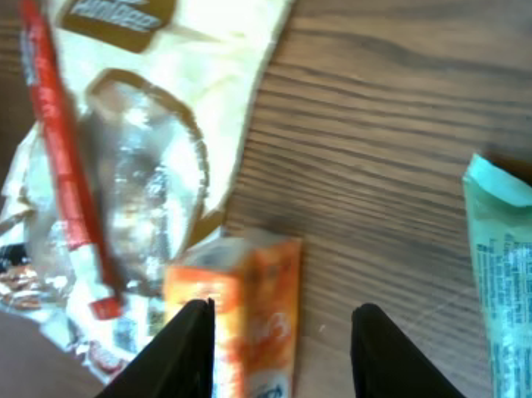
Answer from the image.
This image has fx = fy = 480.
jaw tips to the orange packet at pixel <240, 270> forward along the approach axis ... 52 millimetres
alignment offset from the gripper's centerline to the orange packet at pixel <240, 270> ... 15 millimetres left, then 28 millimetres down
